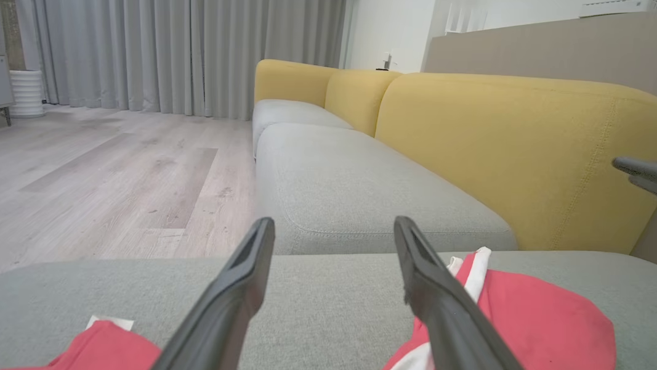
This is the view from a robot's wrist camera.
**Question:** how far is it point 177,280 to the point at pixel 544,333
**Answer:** 36.0 cm

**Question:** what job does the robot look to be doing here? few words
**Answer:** Probably picking up cloth items from a sofa

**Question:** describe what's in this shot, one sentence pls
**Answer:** A gripper's two dark fingers are over a grey sofa seat with red and white cloth items on it, with yellow backrests, a light floor and grey curtains beyond.

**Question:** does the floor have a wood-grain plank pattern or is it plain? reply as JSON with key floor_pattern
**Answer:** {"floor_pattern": "wood-grain planks"}

